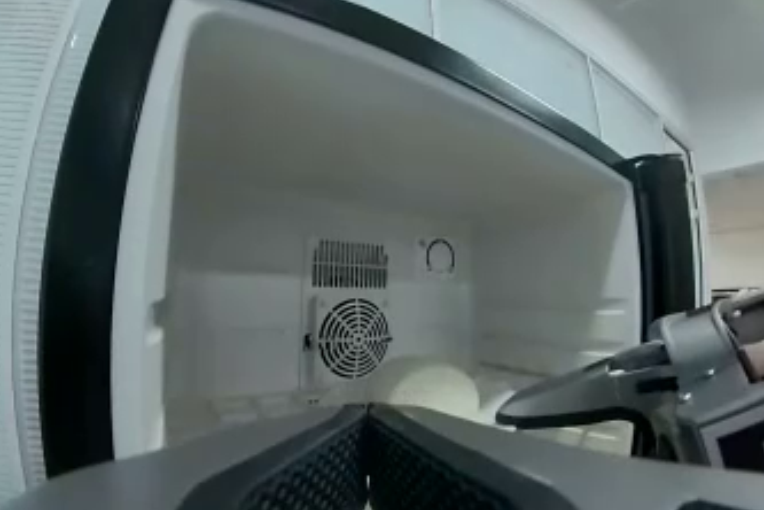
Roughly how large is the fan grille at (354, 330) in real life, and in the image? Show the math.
Real span ~ 8.0 cm
Edges: (354, 299), (354, 377)
Apparent span = 377 - 299 = 78 px
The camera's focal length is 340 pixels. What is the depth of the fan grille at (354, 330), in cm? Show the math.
Depth = focal length * real span / apparent span = 340 * 8.0 / 78 = 34.9 cm
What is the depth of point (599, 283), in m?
0.289
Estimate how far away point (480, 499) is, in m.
0.062
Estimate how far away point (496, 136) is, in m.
0.196
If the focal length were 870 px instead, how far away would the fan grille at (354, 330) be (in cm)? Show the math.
Depth = focal length * real span / apparent span = 870 * 8.0 / 78 = 89.2 cm
